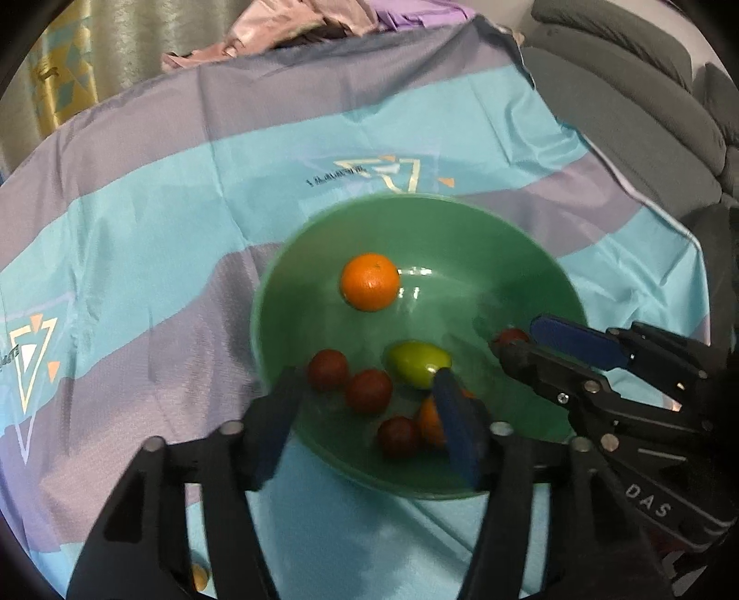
**Question:** How far should the jaws open to grab the small orange fruit @ (370, 278)? Reply in plain English.
**Answer:** Something like 4.6 centimetres.

**Question:** Is the green fruit @ (416, 361) or the green bowl the nearer one? Reply in plain English.
**Answer:** I'd say the green fruit.

**Question:** Edge to edge, how wide is the small red fruit @ (329, 365)? Reply in plain English.
**Answer:** Something like 2.8 centimetres.

**Question:** Give me the range from the camera to the small orange fruit @ (370, 278). Reply in plain English.
**Answer:** I'd say 21.0 centimetres.

